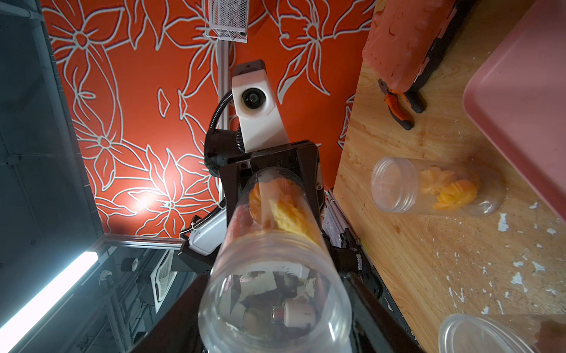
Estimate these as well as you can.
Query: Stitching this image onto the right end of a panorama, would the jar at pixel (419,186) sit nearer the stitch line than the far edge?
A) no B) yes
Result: A
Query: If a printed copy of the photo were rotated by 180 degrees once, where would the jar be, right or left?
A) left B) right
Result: A
